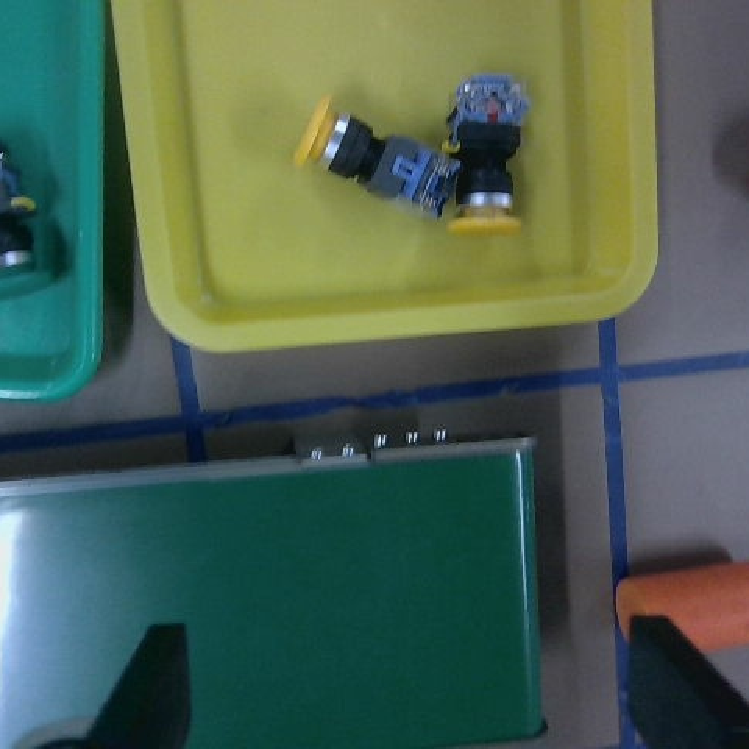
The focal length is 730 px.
Tell me whether the jaws would still fall short of the plain orange cylinder at [729, 604] once pushed 20 inches along their axis. Answer yes or no. Answer: No
how far is the plain orange cylinder at [729, 604] off the gripper centerline, left or right? Round it. Answer: 8 inches to the right
